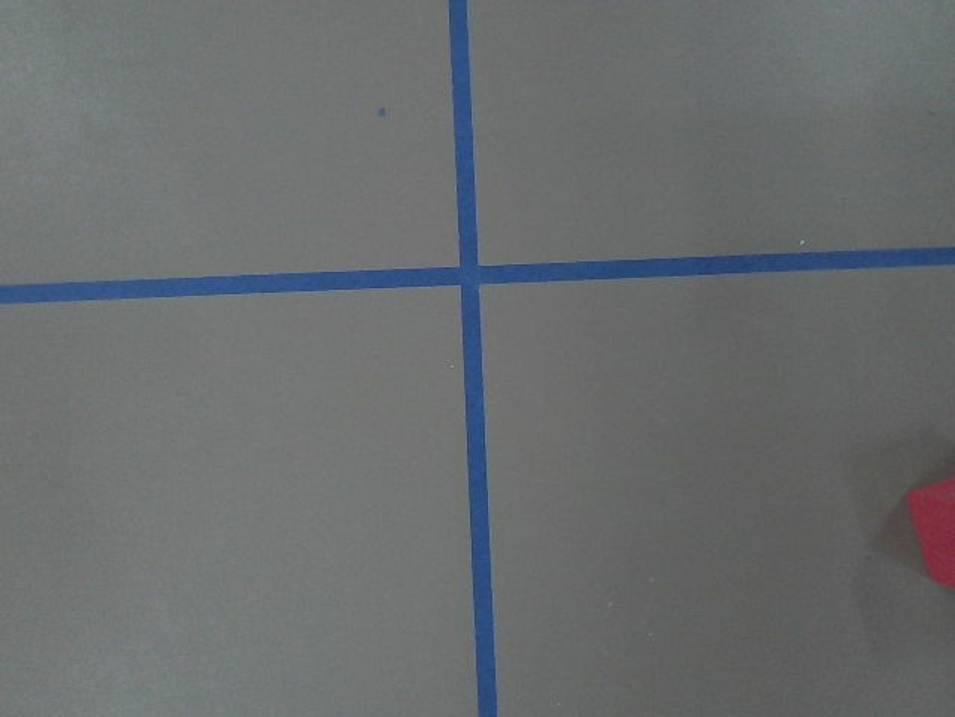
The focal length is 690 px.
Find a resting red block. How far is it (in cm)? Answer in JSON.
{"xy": [933, 501], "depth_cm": 35.7}
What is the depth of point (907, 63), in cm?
38.1
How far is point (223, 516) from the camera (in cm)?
36.6
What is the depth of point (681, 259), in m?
0.38
